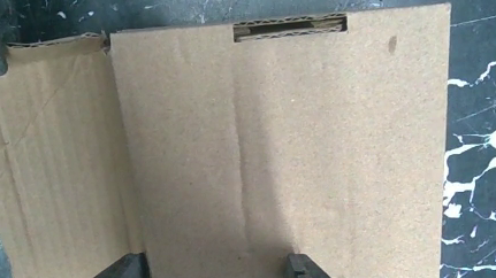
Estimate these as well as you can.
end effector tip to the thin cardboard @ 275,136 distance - 4.3 cm
